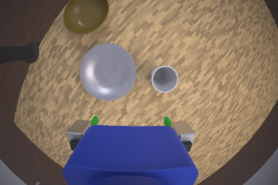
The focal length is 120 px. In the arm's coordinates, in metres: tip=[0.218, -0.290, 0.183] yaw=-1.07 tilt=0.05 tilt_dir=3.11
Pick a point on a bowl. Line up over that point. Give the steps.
Bowl: pixel (107, 72)
Going straight down, the gripper lands at: (133, 82)
Error right in the picture ≈ -0.085 m
Error up in the picture ≈ 0.028 m
Picture right, in the arm's axes = (cos(yaw), sin(yaw)) = (cos(-1.07), sin(-1.07)) = (0.480, -0.877)
Picture up, in the arm's axes = (-sin(yaw), cos(yaw)) = (0.877, 0.480)
Move = error right × picture right + error up × picture up = -0.085 × (0.480, -0.877) + 0.028 × (0.877, 0.480) = (-0.016, 0.088) m
Goal = tip + move = (0.218, -0.290) + (-0.016, 0.088) = (0.202, -0.202) m
Length of the move = √((-0.016)² + 0.088²) = 0.089 m
Lined up to begin with (within 0.02 m)? 0.089 ≥ 0.02, so no
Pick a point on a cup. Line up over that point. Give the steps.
Cup: pixel (164, 78)
Going straight down, the gripper lands at: (133, 82)
Error right in the picture ≈ 0.101 m
Error up in the picture ≈ 0.011 m
Picture right, in the arm's axes = (cos(yaw), sin(yaw)) = (cos(-1.07), sin(-1.07)) = (0.480, -0.877)
Picture up, in the arm's axes = (-sin(yaw), cos(yaw)) = (0.877, 0.480)
Move = error right × picture right + error up × picture up = 0.101 × (0.480, -0.877) + 0.011 × (0.877, 0.480) = (0.058, -0.083) m
Goal = tip + move = (0.218, -0.290) + (0.058, -0.083) = (0.276, -0.373) m
Length of the move = √(0.058² + (-0.083)²) = 0.101 m
Lined up to begin with (within 0.02 m)? 0.101 ≥ 0.02, so no
